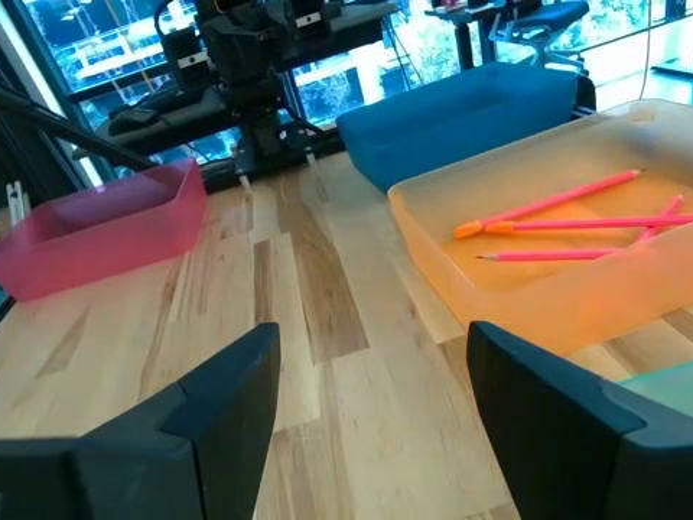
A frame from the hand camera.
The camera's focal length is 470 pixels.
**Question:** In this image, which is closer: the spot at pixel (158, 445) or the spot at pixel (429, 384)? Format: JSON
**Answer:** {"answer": "spot at pixel (158, 445)"}

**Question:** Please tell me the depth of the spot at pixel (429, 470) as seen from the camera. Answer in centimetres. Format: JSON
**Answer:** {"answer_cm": 24.9}

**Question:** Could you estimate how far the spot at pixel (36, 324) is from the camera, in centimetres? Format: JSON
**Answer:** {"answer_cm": 50.8}

